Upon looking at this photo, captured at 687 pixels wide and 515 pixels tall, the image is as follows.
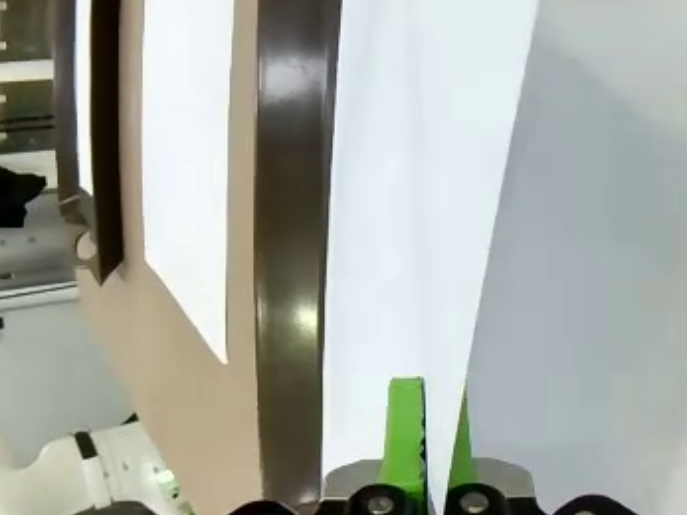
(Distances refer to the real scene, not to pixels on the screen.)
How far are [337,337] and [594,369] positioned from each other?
0.15 meters

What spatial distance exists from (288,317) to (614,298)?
0.615 feet

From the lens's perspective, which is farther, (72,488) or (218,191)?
(72,488)

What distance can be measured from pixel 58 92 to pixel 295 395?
709mm

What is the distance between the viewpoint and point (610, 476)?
0.626ft

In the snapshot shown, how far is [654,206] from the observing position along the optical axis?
167 millimetres

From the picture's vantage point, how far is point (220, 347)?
489 mm

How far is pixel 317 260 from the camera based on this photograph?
32.9 cm

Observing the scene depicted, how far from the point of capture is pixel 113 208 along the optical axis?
0.71 meters

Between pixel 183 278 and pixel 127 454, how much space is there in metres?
0.56

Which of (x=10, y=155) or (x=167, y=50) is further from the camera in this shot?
(x=10, y=155)

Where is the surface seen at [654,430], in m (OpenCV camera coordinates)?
(0.082, 0.048, 0.175)

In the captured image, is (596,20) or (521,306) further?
(521,306)

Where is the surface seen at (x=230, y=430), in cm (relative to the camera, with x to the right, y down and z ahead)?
(-8.3, 12.5, 50.3)

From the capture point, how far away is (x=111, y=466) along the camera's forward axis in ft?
3.21

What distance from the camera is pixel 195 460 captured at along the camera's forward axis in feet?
2.00

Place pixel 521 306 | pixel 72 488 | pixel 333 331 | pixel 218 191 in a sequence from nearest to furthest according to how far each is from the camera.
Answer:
1. pixel 521 306
2. pixel 333 331
3. pixel 218 191
4. pixel 72 488

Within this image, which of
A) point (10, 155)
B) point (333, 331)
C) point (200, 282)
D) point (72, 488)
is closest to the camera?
point (333, 331)

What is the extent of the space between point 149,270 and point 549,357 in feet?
1.63

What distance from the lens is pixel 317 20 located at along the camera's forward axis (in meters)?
0.29

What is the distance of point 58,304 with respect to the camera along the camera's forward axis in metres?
4.65

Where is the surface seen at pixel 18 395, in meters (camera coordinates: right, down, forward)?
(-2.288, 0.980, 4.620)

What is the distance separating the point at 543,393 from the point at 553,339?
0.060ft
